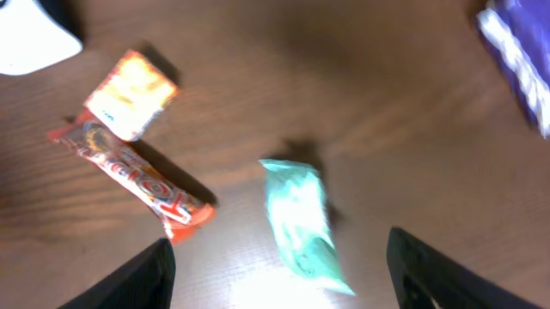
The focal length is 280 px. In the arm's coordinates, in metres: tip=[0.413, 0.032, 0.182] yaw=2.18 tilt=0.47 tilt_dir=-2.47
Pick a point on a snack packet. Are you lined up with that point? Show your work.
Snack packet: pixel (182, 213)
Spot straight below the gripper: (278, 199)
Offset right in the image ≈ -0.088 m
Offset up in the image ≈ -0.014 m
Image right, in the arm's axes = (cos(yaw), sin(yaw)) = (cos(2.18), sin(2.18)) = (-0.572, 0.820)
Image up, in the arm's axes = (-sin(yaw), cos(yaw)) = (-0.820, -0.572)
Move = offset right × image right + offset up × image up = -0.088 × (-0.572, 0.820) + (-0.014) × (-0.820, -0.572) = (0.062, -0.064) m
Target = tip + move = (0.413, 0.032) + (0.062, -0.064) = (0.475, -0.032) m
Length of the move = √(0.062² + (-0.064)²) = 0.089 m
Lined up (within 0.02 m)? 0.089 ≥ 0.02, so no
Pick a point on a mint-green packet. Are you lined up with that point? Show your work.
Mint-green packet: pixel (295, 191)
Spot straight below the gripper: (278, 199)
Offset right in the image ≈ 0.015 m
Offset up in the image ≈ 0.008 m
Image right, in the arm's axes = (cos(yaw), sin(yaw)) = (cos(2.18), sin(2.18)) = (-0.572, 0.820)
Image up, in the arm's axes = (-sin(yaw), cos(yaw)) = (-0.820, -0.572)
Move = offset right × image right + offset up × image up = 0.015 × (-0.572, 0.820) + 0.008 × (-0.820, -0.572) = (-0.015, 0.008) m
Target = tip + move = (0.413, 0.032) + (-0.015, 0.008) = (0.398, 0.040) m
Length of the move = √((-0.015)² + 0.008²) = 0.017 m
Lined up (within 0.02 m)? 0.017 < 0.02, so yes
